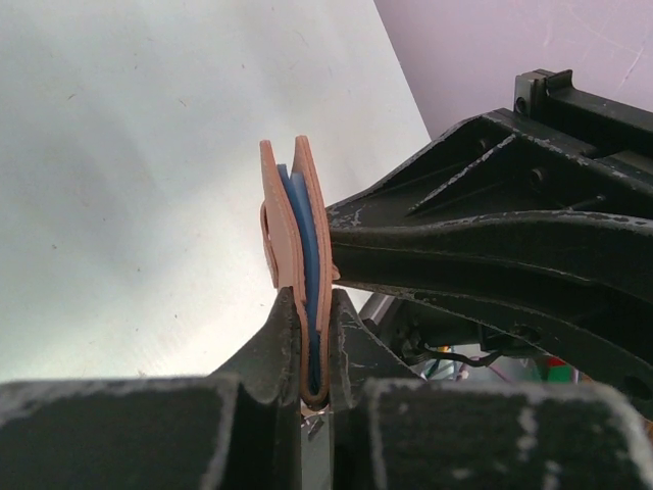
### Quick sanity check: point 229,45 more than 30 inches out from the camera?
Nope

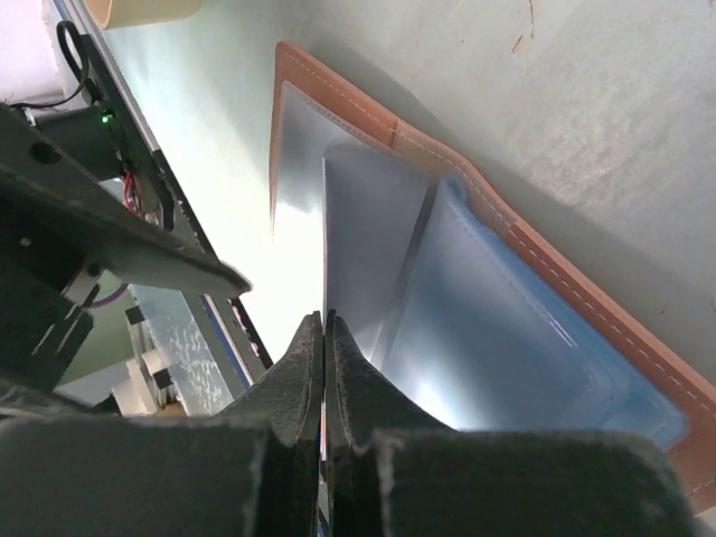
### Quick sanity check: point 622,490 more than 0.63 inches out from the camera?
Yep

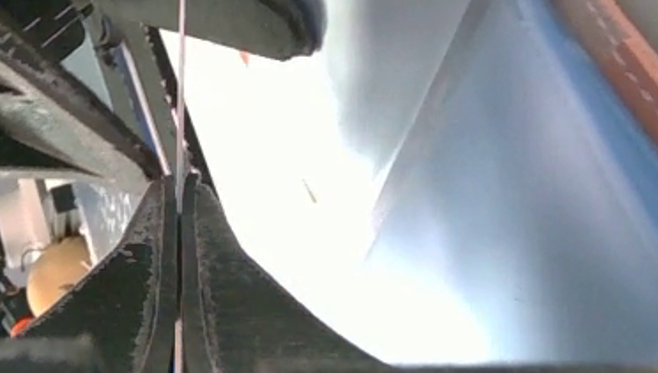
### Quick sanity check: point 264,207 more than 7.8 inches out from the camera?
Yep

